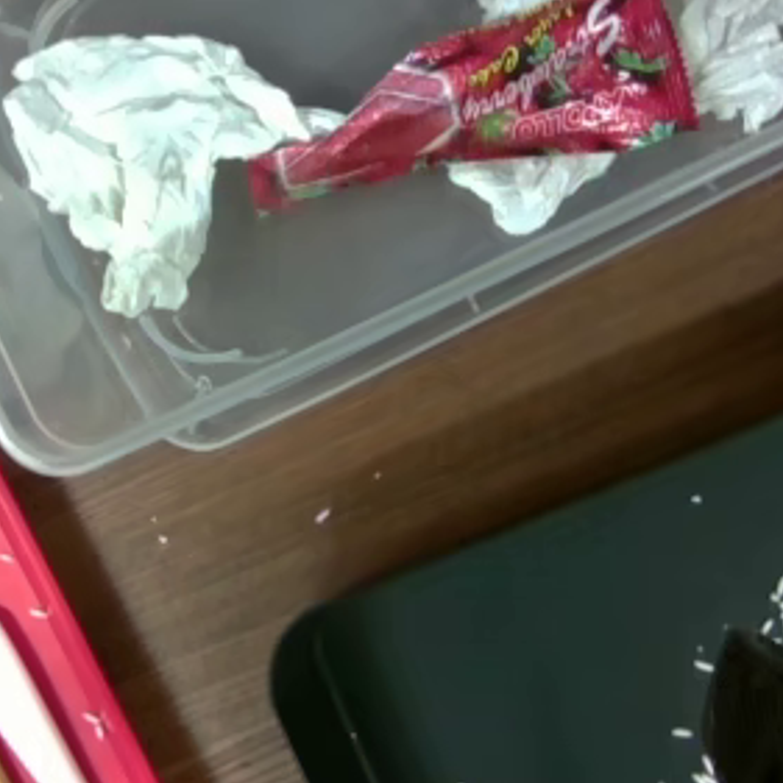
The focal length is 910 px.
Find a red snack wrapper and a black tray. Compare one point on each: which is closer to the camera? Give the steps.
Red snack wrapper: at (550, 82), depth ≈ 27.1 cm
Black tray: at (489, 686), depth ≈ 29.9 cm
Depths: 27.1 < 29.9
Answer: red snack wrapper
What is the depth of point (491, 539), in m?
0.297
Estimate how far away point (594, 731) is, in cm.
29.3
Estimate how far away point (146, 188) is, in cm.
29.4
